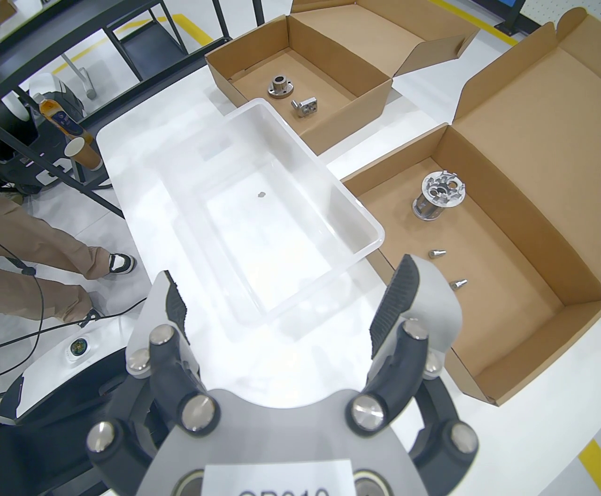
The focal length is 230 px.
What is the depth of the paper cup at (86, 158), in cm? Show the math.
Real size: about 11.2 cm
Endpoints: (70, 142), (97, 169)
Size in pixels = sqrt((97 - 70)^2 + (169 - 142)^2) = 38 px
Depth = focal length * real size / size in pixels = 230 * 11.2 / 38 = 67.8 cm
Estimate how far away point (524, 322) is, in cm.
29.1
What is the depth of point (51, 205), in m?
1.284
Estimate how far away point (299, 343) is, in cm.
31.8
